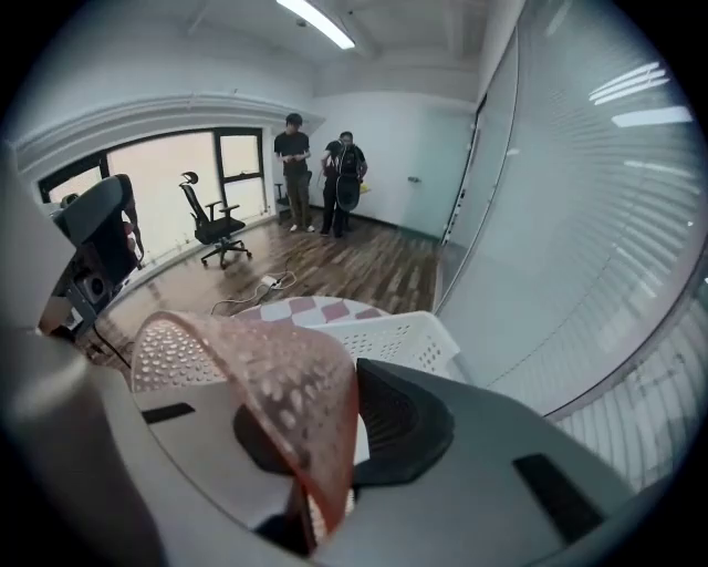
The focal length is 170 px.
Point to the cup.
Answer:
[256,364]

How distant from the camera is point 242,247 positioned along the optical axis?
2244mm

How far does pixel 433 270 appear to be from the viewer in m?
2.329

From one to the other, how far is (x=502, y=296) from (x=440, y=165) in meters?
2.871

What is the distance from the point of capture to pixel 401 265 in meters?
2.343

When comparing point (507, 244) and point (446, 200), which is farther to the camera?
point (446, 200)

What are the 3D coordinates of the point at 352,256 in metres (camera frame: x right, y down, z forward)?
(-0.017, -0.348, 2.375)

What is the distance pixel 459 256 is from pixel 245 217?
3.654 m

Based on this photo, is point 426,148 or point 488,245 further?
point 426,148

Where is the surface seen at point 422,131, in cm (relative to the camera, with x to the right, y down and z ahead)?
(114.9, -250.6, 212.9)

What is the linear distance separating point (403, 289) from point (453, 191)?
2.132 m

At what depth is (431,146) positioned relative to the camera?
87.16 inches

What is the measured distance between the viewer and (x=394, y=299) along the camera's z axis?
5.852 feet

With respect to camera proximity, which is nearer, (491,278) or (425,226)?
(491,278)

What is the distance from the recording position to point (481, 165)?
115.9 centimetres

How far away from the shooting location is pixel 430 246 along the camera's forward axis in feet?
9.820

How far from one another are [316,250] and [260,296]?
3.555 ft

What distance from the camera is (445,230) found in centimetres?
295.8
